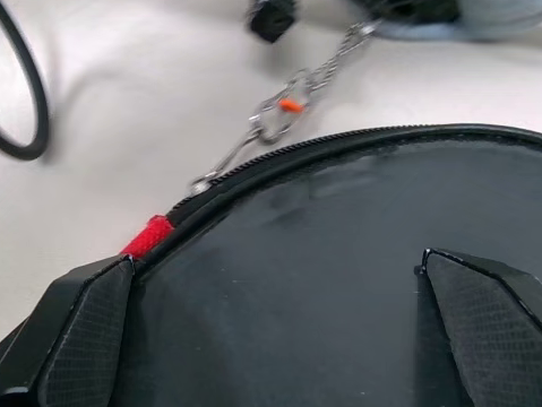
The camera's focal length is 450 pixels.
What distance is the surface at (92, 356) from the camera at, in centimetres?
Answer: 7.1
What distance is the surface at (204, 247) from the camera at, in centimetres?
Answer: 10.3
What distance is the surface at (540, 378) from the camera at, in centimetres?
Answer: 6.8
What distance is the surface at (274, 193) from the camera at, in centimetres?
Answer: 11.4
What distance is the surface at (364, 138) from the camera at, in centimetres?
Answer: 12.4
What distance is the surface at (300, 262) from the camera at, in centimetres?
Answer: 10.4
